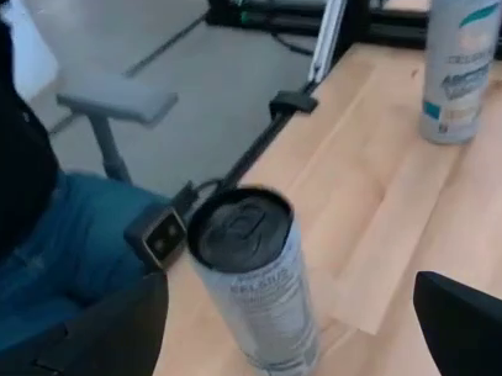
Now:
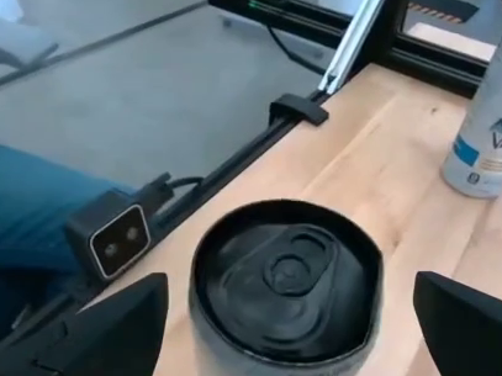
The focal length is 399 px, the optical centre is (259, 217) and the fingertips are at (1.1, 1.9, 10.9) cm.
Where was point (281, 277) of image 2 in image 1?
[235, 230]
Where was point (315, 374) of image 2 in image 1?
[252, 274]
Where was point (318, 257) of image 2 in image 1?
[255, 213]
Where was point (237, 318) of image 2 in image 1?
[213, 254]
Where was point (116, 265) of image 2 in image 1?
[165, 254]
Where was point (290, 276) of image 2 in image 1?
[240, 228]
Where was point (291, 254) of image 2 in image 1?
[239, 217]
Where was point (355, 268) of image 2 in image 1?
[278, 213]
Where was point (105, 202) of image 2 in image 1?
[149, 212]
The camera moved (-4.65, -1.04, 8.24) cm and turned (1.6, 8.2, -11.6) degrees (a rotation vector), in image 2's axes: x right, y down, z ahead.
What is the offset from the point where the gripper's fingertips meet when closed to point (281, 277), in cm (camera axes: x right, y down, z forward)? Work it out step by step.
In image 1: (235, 230)
Lens distortion: small
With the camera's turn undone = (235, 230) rotated by (-1.6, -8.2, 11.6) degrees = (174, 230)
Shift in x = 174 - 281 = -107 px
Pixels from centre = 174 - 259 = -85 px
Depth = (focal length * move right - pixels from centre * move ahead) / shift = (399 * (-4.65) - (-85) * 8.24) / (-107) = (-1855.35 - (-700.4)) / (-107) = -1154.95 / (-107) = 10.8 cm
Right of the camera = (x - centre x) * depth / focal length = (281 - 259) * 10.8 / 399 = 0.6 cm
Down from the camera = (y - centre y) * depth / focal length = (277 - 217) * 10.8 / 399 = 1.6 cm
Offset = (right, down, depth) - fingertips = (0.6, 1.6, 10.8) - (1.1, 1.9, 10.9) = (-0.5, -0.3, -0.1) cm
Between the fingers? yes
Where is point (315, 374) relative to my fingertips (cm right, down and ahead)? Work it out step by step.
In image 1: (252, 274)
Lens distortion: small
With the camera's turn undone = (252, 274) rotated by (-1.6, -8.2, 11.6) degrees = (182, 278)
Shift in x = 182 - 315 = -133 px
Pixels from centre = 182 - 259 = -77 px
Depth = (focal length * move right - pixels from centre * move ahead) / shift = (399 * (-4.65) - (-77) * 8.24) / (-133) = (-1855.35 - (-634.48)) / (-133) = -1220.87 / (-133) = 9.2 cm
Right of the camera = (x - centre x) * depth / focal length = (315 - 259) * 9.2 / 399 = 1.3 cm
Down from the camera = (y - centre y) * depth / focal length = (374 - 217) * 9.2 / 399 = 3.6 cm
Offset = (right, down, depth) - fingertips = (1.3, 3.6, 9.2) - (1.1, 1.9, 10.9) = (0.2, 1.7, -1.7) cm
Between the fingers? maybe
